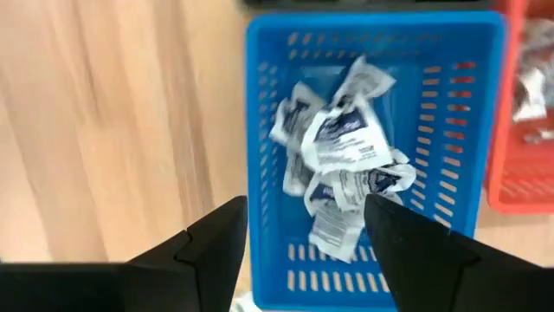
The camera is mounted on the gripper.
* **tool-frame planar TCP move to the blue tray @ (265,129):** 1.8 cm to the left and 1.7 cm up
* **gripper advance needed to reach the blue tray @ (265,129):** 5.0 cm
